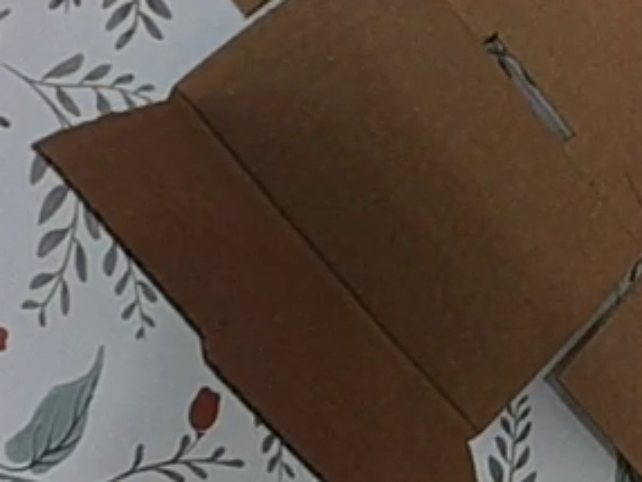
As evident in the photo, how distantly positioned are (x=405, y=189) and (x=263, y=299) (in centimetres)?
5.8

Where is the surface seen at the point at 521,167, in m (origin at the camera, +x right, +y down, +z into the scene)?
(0.046, -0.017, 0.171)

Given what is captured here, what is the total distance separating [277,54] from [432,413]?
8.2 cm

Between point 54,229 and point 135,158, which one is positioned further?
point 54,229

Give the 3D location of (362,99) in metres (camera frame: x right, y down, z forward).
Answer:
(0.009, -0.031, 0.165)

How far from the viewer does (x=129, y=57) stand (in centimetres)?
16.0

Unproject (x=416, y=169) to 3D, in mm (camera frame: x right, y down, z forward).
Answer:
(21, -16, 167)

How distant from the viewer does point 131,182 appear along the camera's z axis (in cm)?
10.7

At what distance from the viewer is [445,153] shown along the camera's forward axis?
0.168m

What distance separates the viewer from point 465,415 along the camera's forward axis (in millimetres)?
168

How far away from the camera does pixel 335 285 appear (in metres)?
0.161

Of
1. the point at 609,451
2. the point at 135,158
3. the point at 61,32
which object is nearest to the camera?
the point at 135,158

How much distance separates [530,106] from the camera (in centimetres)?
17.1

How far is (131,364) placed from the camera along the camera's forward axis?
161mm

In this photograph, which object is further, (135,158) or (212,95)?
(212,95)

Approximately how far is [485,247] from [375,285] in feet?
0.088

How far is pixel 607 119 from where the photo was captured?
0.174 metres

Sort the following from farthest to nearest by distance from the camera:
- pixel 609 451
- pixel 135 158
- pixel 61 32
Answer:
pixel 609 451 → pixel 61 32 → pixel 135 158

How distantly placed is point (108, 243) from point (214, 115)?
3.5cm

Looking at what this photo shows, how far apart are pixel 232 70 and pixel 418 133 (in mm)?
43

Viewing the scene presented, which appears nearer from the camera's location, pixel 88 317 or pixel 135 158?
pixel 135 158

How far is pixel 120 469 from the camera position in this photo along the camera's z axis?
16.1 centimetres

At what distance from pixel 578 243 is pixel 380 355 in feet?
0.187
